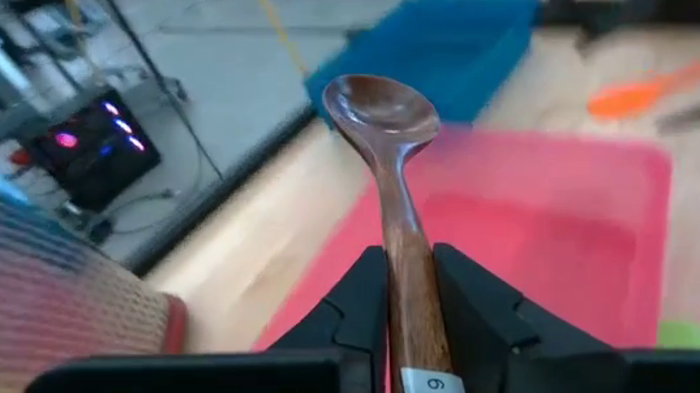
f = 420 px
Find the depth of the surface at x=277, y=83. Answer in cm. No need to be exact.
~289 cm
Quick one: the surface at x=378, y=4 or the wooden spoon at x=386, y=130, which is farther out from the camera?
the surface at x=378, y=4
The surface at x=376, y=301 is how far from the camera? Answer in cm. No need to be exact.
~7 cm
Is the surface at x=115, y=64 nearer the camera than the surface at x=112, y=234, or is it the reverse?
the surface at x=112, y=234
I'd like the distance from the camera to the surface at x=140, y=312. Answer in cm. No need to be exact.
~32 cm
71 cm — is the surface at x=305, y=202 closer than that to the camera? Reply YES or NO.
YES
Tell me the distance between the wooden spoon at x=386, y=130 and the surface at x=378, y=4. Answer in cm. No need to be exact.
~367 cm
